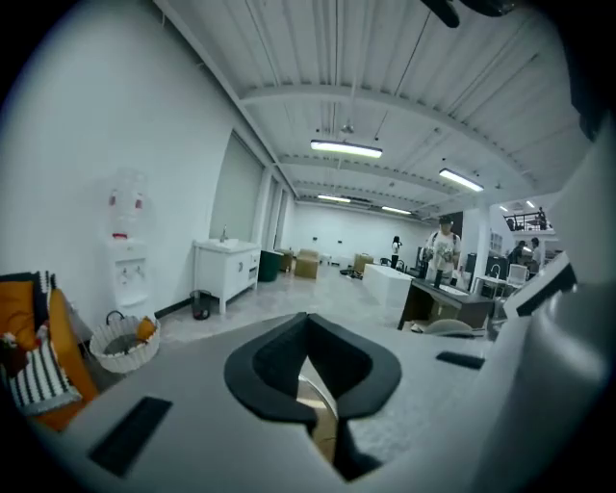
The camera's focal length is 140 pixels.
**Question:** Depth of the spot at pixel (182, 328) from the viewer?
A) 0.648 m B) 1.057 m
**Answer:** B)

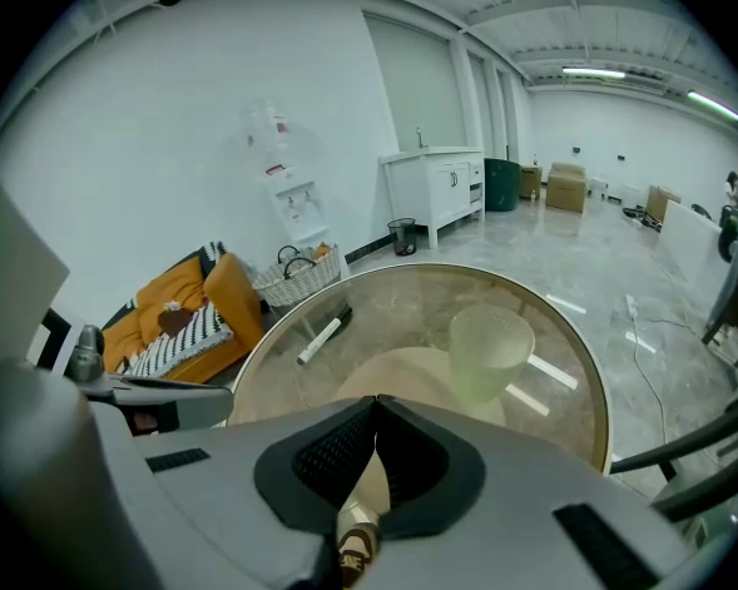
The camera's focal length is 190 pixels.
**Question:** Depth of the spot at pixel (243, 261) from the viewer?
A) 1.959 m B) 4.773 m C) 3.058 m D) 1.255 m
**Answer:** D)

